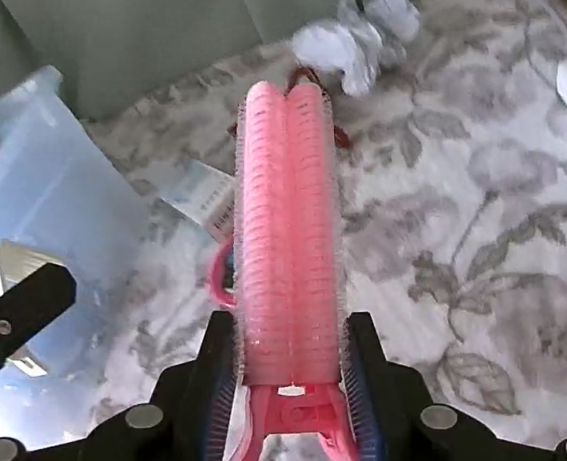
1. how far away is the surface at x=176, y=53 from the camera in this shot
51.9 cm
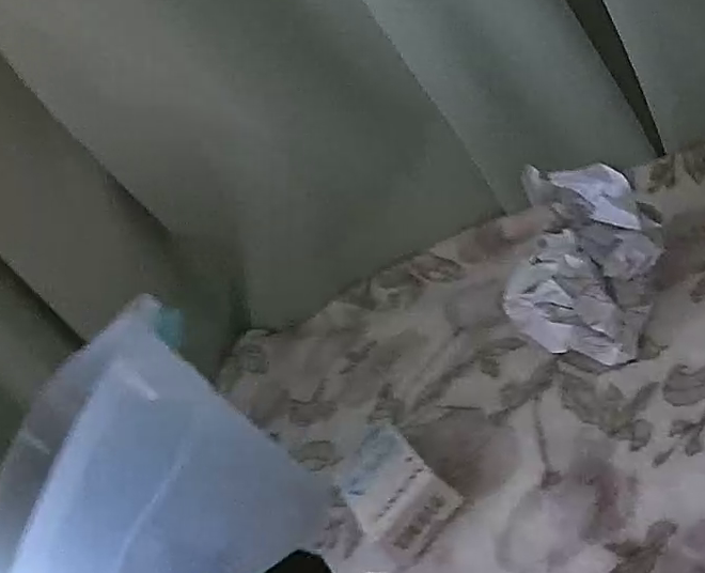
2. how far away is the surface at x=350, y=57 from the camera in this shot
38.2 cm
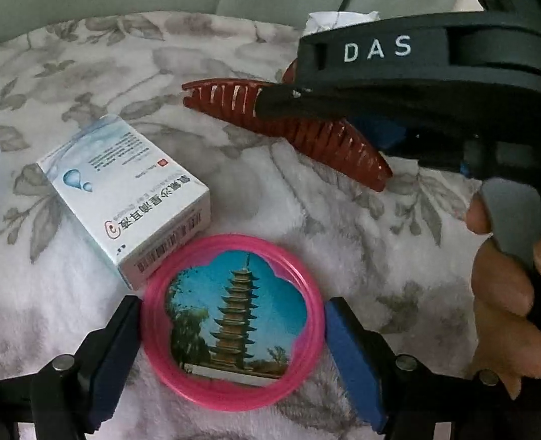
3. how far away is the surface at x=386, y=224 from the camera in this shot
16.3 cm
